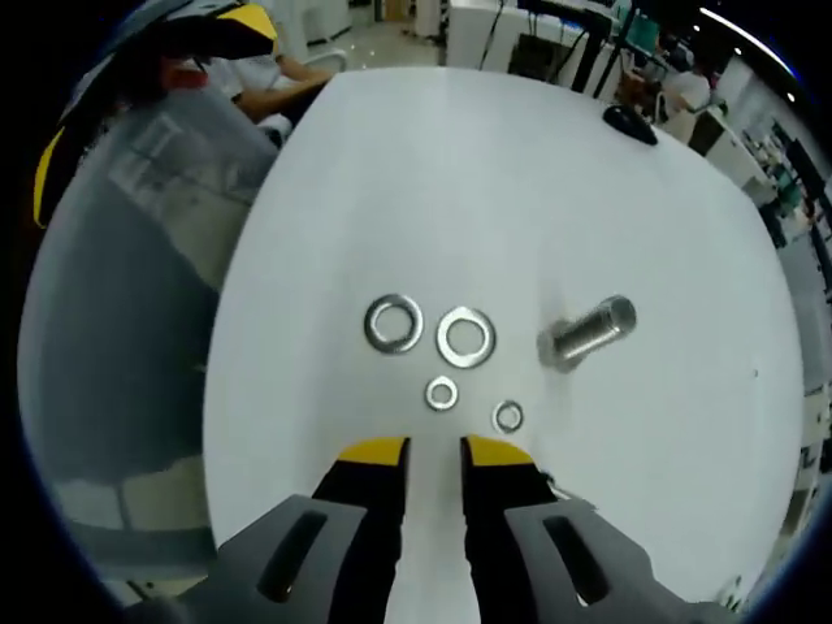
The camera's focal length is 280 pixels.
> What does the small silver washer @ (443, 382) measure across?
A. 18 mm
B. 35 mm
A
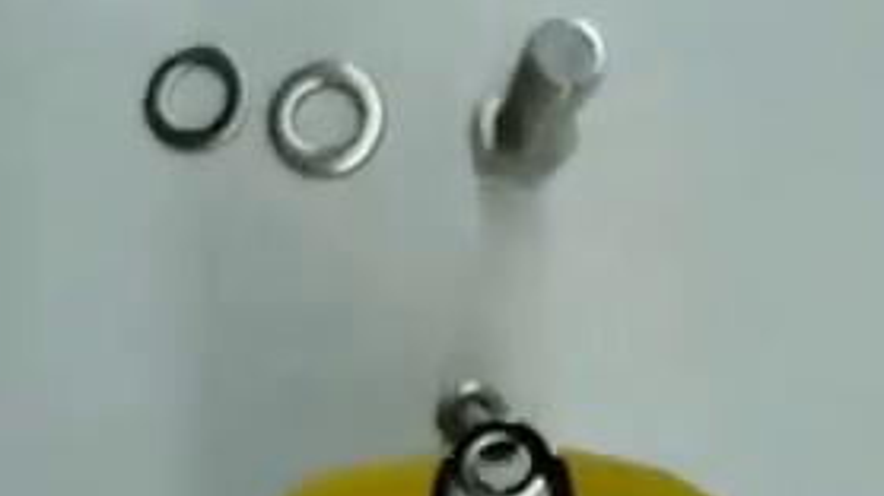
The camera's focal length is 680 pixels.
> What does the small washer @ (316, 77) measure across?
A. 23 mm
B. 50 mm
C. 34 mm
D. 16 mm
C
